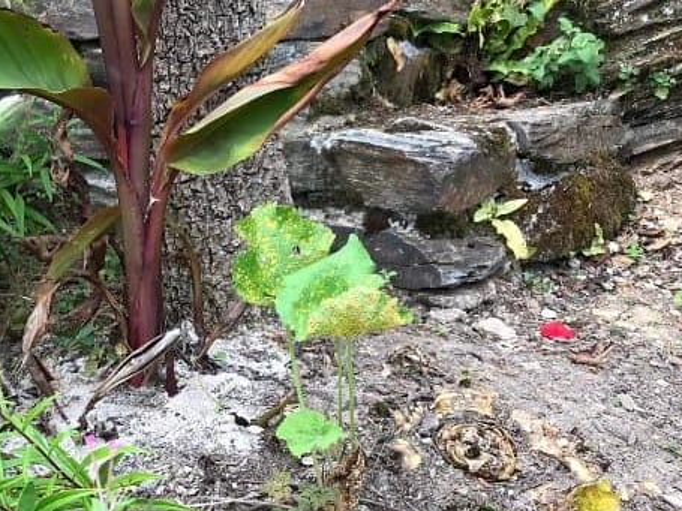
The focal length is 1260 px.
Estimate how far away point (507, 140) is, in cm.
200.5
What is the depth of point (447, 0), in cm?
220.9
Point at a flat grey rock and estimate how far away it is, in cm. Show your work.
Location: (435, 259)
Edge pixels: (370, 254), (507, 262)
Span in pixels = √((507 − 370)² + (262 − 254)²) = 137 px
Real span ≈ 20.7 cm
Depth = focal length × real span / span in pixels = 1260 × 20.7 / 137 = 190.4 cm
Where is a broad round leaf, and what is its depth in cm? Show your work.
Location: (276, 251)
Edge pixels: (237, 292), (306, 218)
Span in pixels = √((306 − 237)² + (292 − 218)²) = 101 px
Real span ≈ 10.6 cm
Depth = focal length × real span / span in pixels = 1260 × 10.6 / 101 = 132.2 cm
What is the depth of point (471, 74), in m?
2.257
